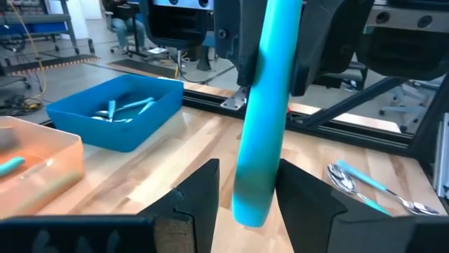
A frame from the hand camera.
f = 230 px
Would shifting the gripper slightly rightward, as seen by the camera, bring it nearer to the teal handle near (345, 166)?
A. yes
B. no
A
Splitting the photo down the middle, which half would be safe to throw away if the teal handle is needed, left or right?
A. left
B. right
A
